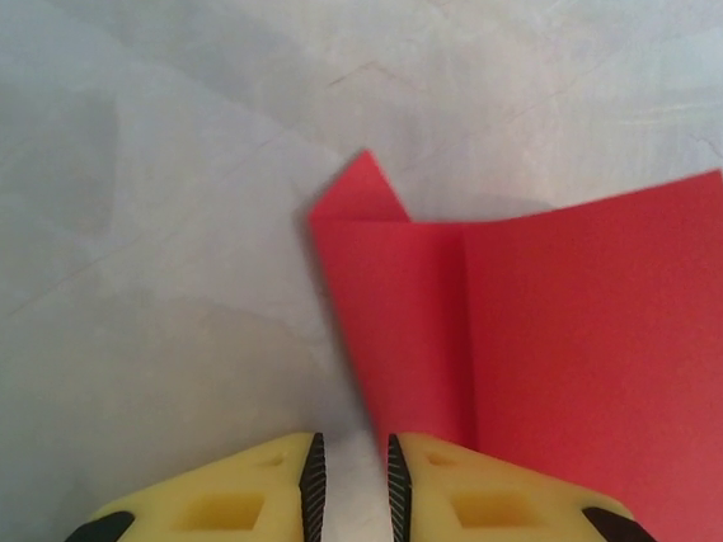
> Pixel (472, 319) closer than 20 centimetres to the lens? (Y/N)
Y.
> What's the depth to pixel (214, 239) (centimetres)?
7.6 centimetres.
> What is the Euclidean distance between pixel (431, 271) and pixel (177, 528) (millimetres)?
61 millimetres.
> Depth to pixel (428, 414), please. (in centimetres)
10.2 centimetres.
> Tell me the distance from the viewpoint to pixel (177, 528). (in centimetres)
6.0 centimetres.
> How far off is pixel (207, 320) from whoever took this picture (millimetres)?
78 millimetres.
